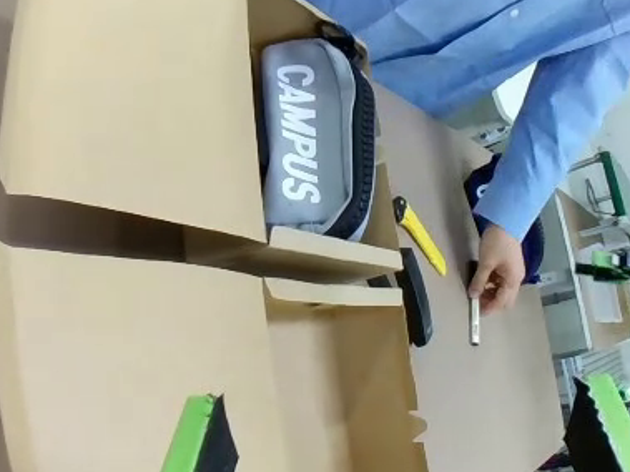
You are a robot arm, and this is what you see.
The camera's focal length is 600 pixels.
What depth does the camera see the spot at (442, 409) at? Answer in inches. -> about 28 in
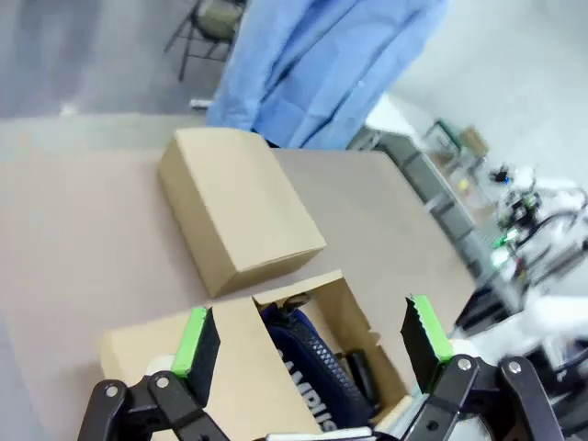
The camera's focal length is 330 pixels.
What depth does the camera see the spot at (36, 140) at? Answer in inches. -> about 43 in
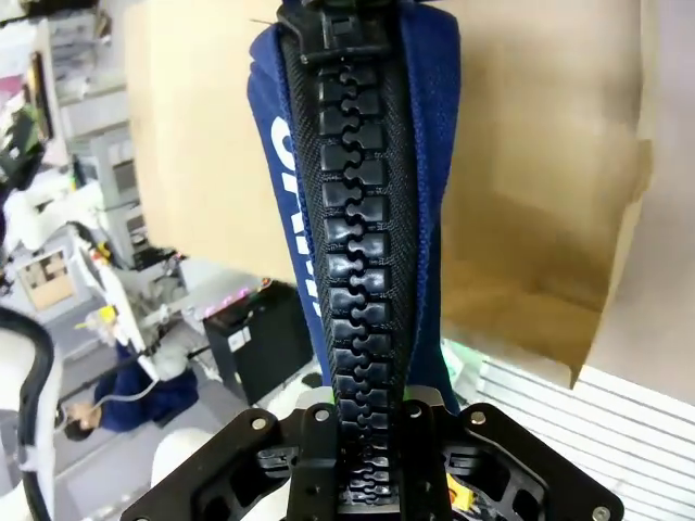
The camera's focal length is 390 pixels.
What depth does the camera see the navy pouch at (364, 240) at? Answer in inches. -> about 3 in
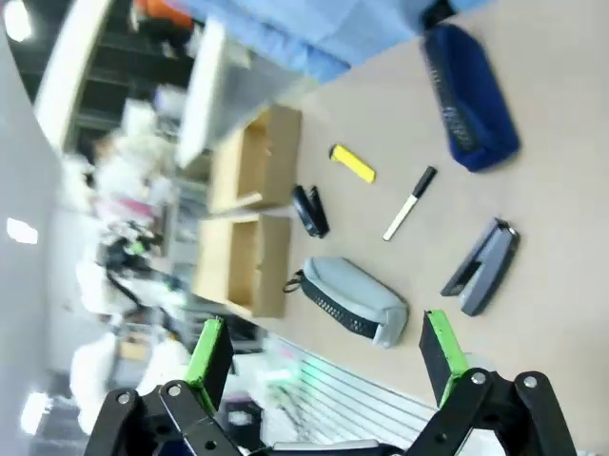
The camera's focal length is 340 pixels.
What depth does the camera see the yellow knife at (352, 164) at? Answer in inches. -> about 25 in
